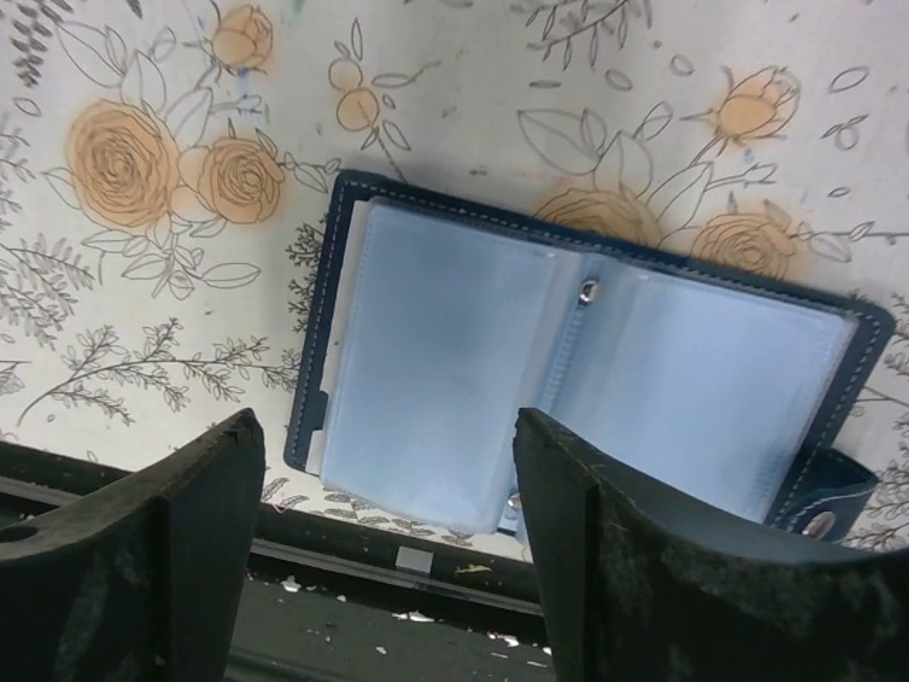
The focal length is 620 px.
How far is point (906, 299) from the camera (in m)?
0.164
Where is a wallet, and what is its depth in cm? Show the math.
Location: (493, 313)
Opposite edges: (307, 324), (866, 469)
Size in the image = √((866 - 307)² + (469 - 324)²) = 577 px
Real size ≈ 16.8 cm
Distance = focal length × real size / size in the image = 620 × 16.8 / 577 = 18.1 cm
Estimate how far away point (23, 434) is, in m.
0.239
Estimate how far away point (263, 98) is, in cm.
18.0
